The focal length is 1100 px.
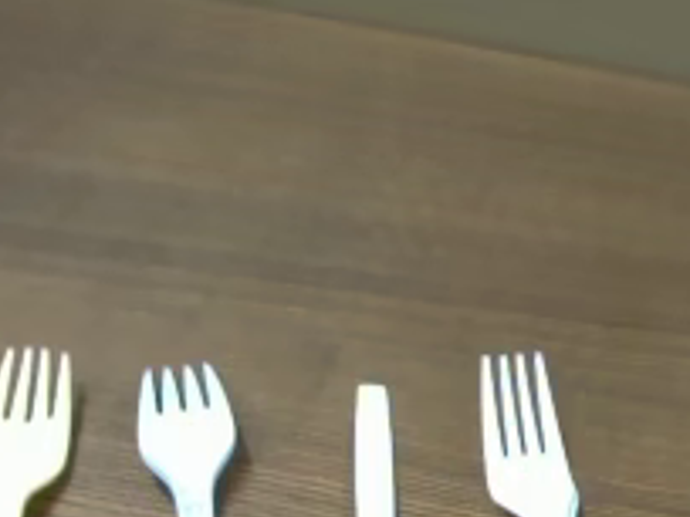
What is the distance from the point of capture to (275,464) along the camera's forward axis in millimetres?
345

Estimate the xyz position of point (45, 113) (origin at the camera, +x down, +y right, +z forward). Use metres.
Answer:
(-0.065, -0.129, 0.519)

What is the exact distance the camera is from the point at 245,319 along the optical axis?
40.4 cm

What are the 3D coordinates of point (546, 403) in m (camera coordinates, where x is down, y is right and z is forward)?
(0.050, 0.069, 0.370)

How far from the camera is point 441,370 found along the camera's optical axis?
38.4 cm

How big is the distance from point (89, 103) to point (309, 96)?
3.96 inches

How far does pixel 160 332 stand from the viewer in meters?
0.395

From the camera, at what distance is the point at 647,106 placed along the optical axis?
0.569m

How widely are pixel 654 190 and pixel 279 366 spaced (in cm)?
20.9

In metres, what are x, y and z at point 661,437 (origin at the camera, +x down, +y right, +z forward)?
(0.061, 0.106, 0.360)

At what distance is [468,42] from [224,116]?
164 mm

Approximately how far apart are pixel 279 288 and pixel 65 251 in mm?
80

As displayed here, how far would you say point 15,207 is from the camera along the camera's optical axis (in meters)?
0.455

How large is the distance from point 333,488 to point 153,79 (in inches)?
11.05

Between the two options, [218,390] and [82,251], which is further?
[82,251]

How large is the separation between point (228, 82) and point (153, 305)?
182 millimetres

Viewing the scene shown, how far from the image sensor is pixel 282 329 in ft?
1.309

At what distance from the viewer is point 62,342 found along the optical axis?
0.390 meters

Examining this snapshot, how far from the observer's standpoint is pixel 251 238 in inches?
17.53
